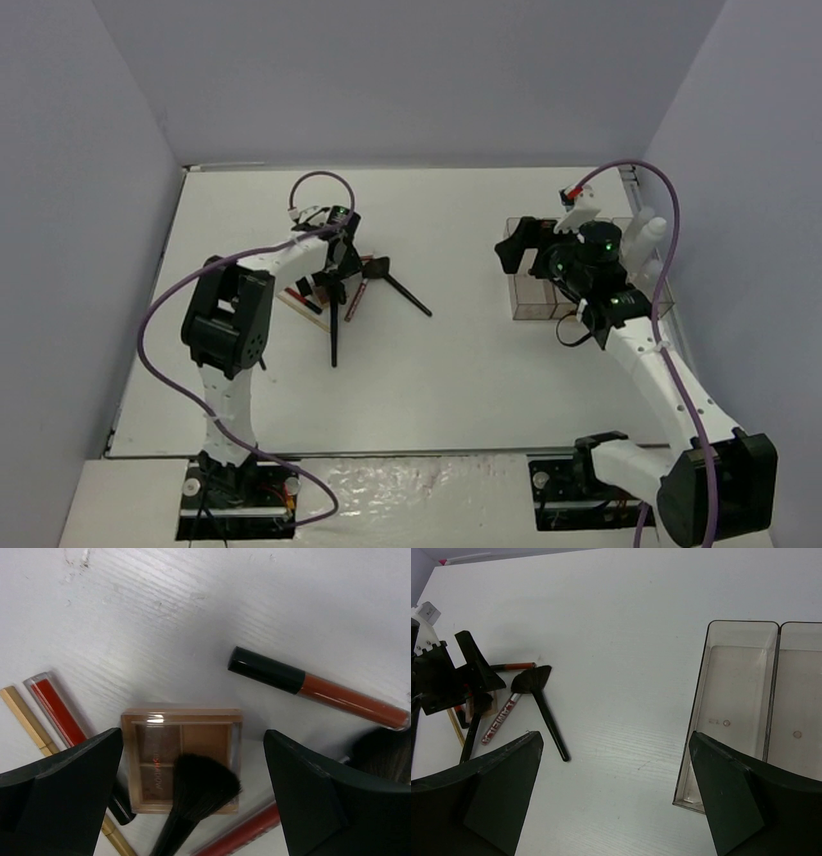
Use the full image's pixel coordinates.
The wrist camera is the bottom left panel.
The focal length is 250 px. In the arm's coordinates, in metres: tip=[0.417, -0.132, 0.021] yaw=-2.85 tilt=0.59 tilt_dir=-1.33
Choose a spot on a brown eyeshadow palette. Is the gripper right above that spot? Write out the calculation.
Brown eyeshadow palette: pixel (205, 739)
Going straight down, the gripper lands at: (193, 734)
Offset right in the picture ≈ 0.006 m
Offset up in the picture ≈ 0.000 m
Picture right, in the arm's axes = (cos(yaw), sin(yaw)) = (cos(-2.85), sin(-2.85)) = (-0.958, -0.287)
Picture up, in the arm's axes = (-sin(yaw), cos(yaw)) = (0.287, -0.958)
Move = offset right × picture right + offset up × picture up = 0.006 × (-0.958, -0.287) + 0.000 × (0.287, -0.958) = (-0.006, -0.002) m
New position = tip + move = (0.417, -0.132) + (-0.006, -0.002) = (0.411, -0.134) m
Length of the move = √((-0.006)² + (-0.002)²) = 0.006 m
Lined up (within 0.02 m)? 0.006 < 0.02, so yes
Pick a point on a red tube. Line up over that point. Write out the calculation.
Red tube: pixel (54, 708)
Going straight down, the gripper lands at: (193, 734)
Offset right in the picture ≈ -0.077 m
Offset up in the picture ≈ 0.019 m
Picture right, in the arm's axes = (cos(yaw), sin(yaw)) = (cos(-2.85), sin(-2.85)) = (-0.958, -0.287)
Picture up, in the arm's axes = (-sin(yaw), cos(yaw)) = (0.287, -0.958)
Move = offset right × picture right + offset up × picture up = -0.077 × (-0.958, -0.287) + 0.019 × (0.287, -0.958) = (0.079, 0.004) m
New position = tip + move = (0.417, -0.132) + (0.079, 0.004) = (0.496, -0.128) m
Length of the move = √(0.079² + 0.004²) = 0.079 m
Lined up before moving (within 0.02 m)? 0.079 ≥ 0.02, so no
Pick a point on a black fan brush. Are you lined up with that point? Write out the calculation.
Black fan brush: pixel (199, 789)
Going straight down, the gripper lands at: (193, 734)
Offset right in the picture ≈ 0.003 m
Offset up in the picture ≈ -0.023 m
Picture right, in the arm's axes = (cos(yaw), sin(yaw)) = (cos(-2.85), sin(-2.85)) = (-0.958, -0.287)
Picture up, in the arm's axes = (-sin(yaw), cos(yaw)) = (0.287, -0.958)
Move = offset right × picture right + offset up × picture up = 0.003 × (-0.958, -0.287) + (-0.023) × (0.287, -0.958) = (-0.009, 0.021) m
New position = tip + move = (0.417, -0.132) + (-0.009, 0.021) = (0.408, -0.111) m
Length of the move = √((-0.009)² + 0.021²) = 0.023 m
Lined up (within 0.02 m)? 0.023 ≥ 0.02, so no
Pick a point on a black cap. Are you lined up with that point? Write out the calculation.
Black cap: pixel (267, 669)
Going straight down, the gripper lands at: (193, 734)
Offset right in the picture ≈ 0.037 m
Offset up in the picture ≈ 0.040 m
Picture right, in the arm's axes = (cos(yaw), sin(yaw)) = (cos(-2.85), sin(-2.85)) = (-0.958, -0.287)
Picture up, in the arm's axes = (-sin(yaw), cos(yaw)) = (0.287, -0.958)
Move = offset right × picture right + offset up × picture up = 0.037 × (-0.958, -0.287) + 0.040 × (0.287, -0.958) = (-0.024, -0.049) m
New position = tip + move = (0.417, -0.132) + (-0.024, -0.049) = (0.393, -0.181) m
Length of the move = √((-0.024)² + (-0.049)²) = 0.055 m
Lined up (within 0.02 m)? 0.055 ≥ 0.02, so no
